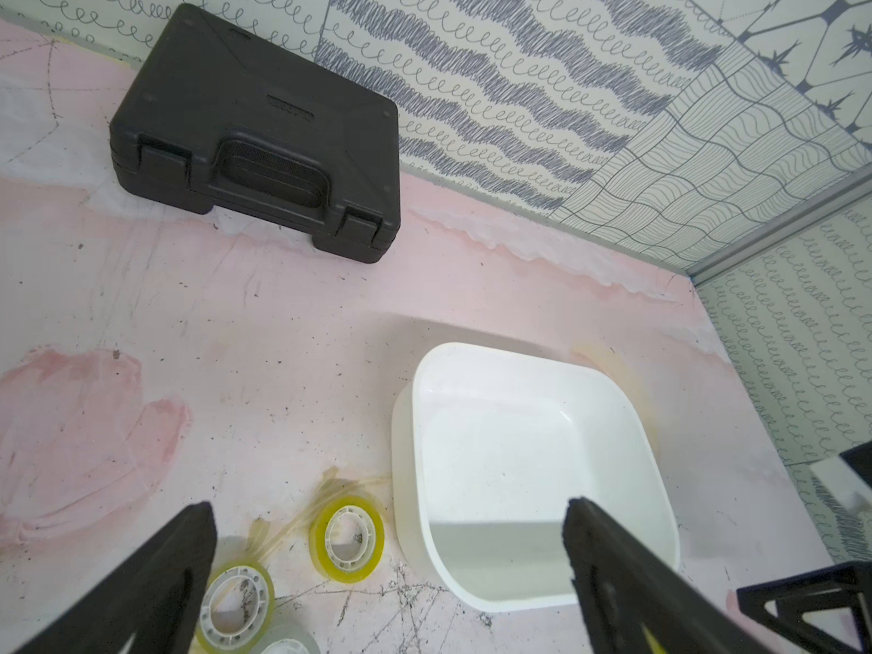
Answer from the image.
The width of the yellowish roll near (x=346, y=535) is 5.1 centimetres.
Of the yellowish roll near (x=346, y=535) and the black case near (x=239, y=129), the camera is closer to the yellowish roll.
